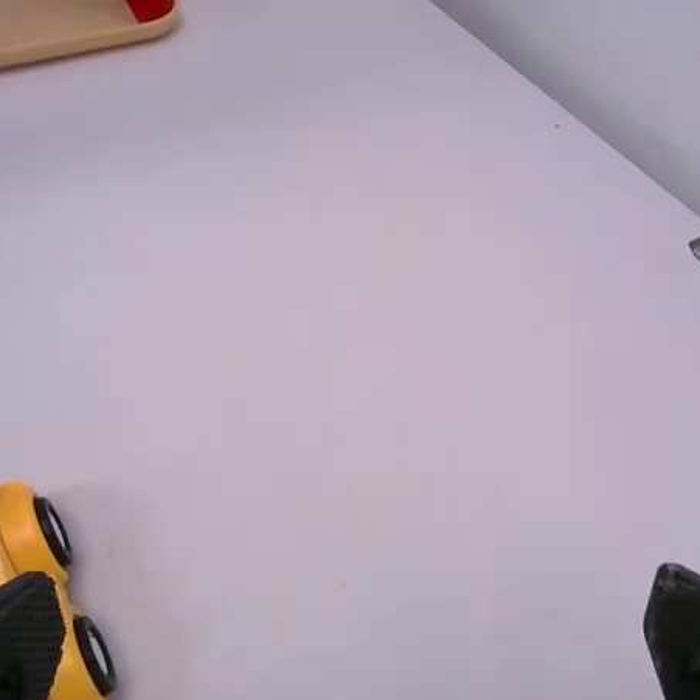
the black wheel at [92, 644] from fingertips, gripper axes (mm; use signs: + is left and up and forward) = [+84, -90, +68]
